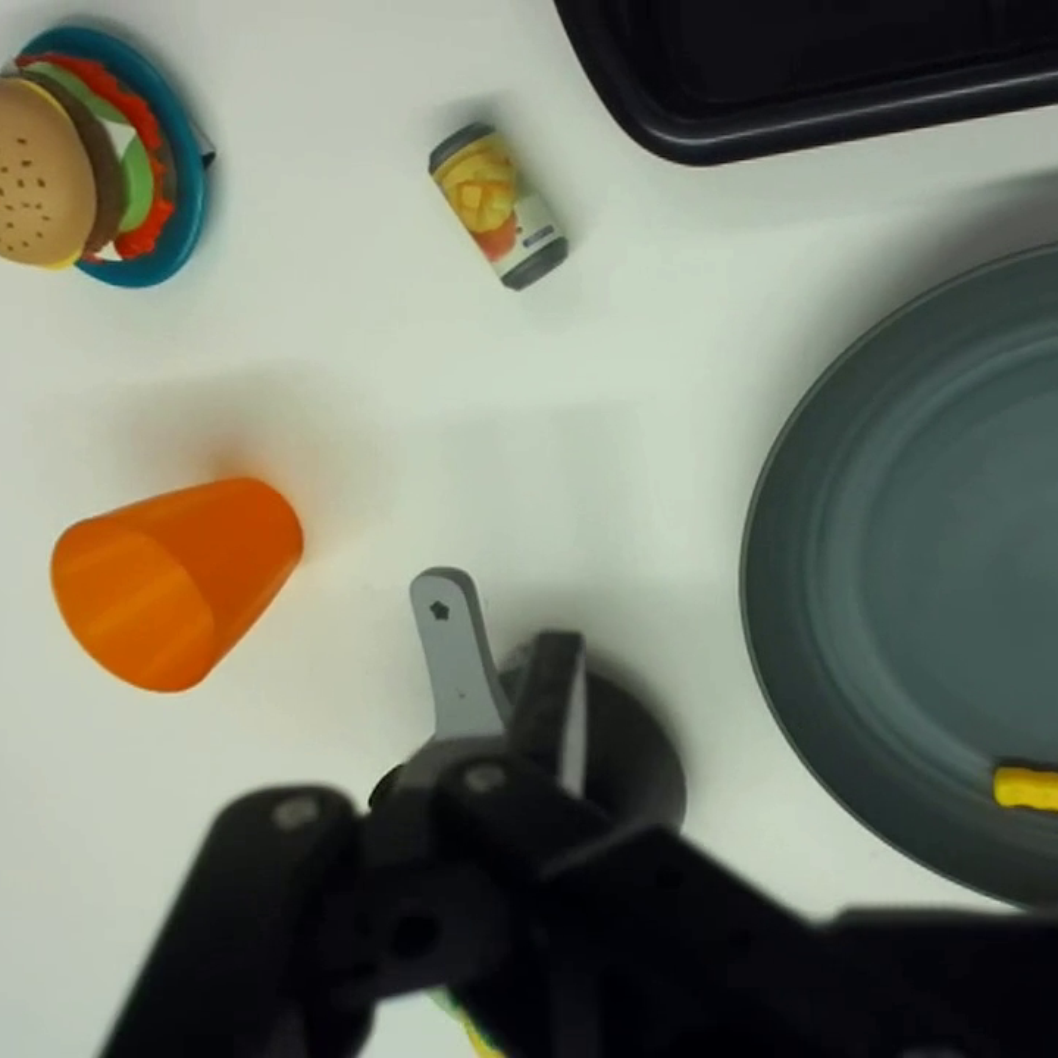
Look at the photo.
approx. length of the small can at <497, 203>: 5 cm.
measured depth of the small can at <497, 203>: 37 cm.
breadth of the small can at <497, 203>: 3 cm.
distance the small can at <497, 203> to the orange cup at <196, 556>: 18 cm.
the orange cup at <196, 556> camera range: 42 cm.
